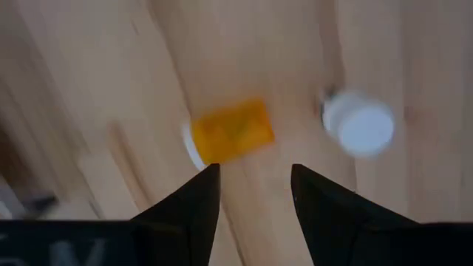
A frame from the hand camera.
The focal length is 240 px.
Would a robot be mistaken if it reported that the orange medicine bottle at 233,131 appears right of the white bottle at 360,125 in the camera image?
yes

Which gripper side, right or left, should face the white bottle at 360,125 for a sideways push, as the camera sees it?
right

